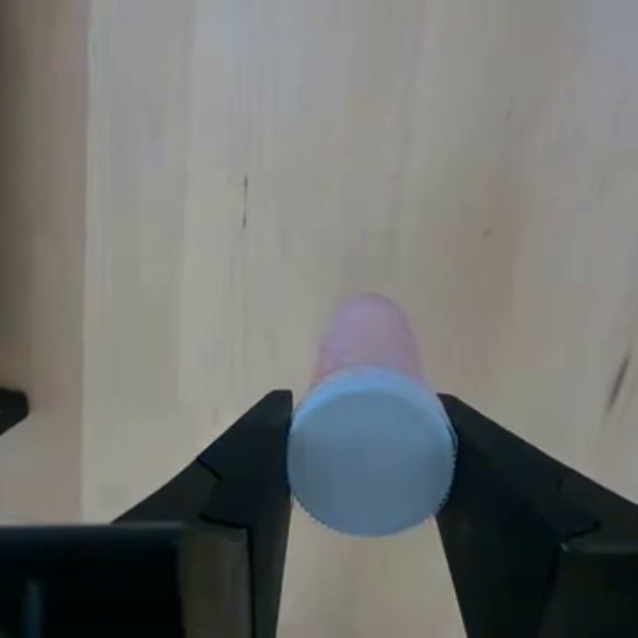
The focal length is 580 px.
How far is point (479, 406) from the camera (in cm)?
25.0
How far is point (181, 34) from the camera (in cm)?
23.7
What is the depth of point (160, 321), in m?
0.266
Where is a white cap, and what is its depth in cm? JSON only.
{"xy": [371, 445], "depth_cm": 8.5}
